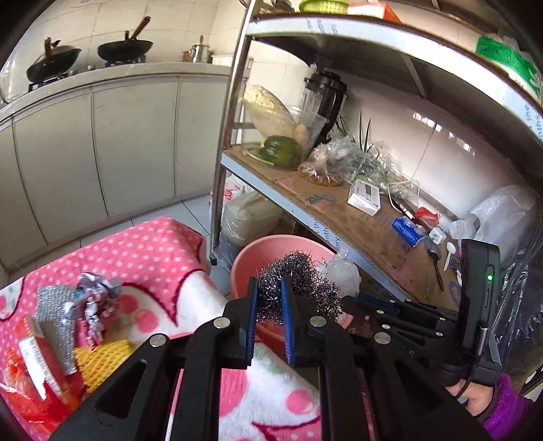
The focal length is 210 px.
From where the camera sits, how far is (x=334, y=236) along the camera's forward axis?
39.9cm

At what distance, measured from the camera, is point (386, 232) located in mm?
395

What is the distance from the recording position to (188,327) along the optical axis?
8.40 inches

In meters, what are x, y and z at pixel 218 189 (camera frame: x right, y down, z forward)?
(-0.168, -0.134, 0.656)

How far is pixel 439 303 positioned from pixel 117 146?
1.165 m

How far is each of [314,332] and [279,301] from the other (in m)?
0.050

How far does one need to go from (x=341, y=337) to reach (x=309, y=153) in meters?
0.527

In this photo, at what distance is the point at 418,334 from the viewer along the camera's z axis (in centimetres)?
12.0

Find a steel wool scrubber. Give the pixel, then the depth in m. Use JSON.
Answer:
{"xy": [299, 274], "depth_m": 0.131}

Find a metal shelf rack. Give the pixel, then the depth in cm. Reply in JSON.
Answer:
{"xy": [326, 217], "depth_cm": 39.6}

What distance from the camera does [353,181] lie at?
54.6 centimetres

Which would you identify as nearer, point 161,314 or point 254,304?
point 254,304

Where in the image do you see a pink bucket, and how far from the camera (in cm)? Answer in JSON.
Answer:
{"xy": [251, 251], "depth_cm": 38.5}

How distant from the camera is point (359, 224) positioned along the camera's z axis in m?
0.394

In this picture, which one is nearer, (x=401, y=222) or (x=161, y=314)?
(x=161, y=314)

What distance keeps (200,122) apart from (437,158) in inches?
40.39

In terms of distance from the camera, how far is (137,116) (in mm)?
662

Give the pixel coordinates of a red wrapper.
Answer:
(30, 399)

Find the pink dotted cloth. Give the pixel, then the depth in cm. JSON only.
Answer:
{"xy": [153, 247], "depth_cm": 27.9}

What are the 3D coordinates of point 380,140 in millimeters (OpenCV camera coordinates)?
(351, -284, 552)

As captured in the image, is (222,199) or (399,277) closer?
(399,277)

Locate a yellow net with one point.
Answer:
(101, 359)

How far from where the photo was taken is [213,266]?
0.859 m
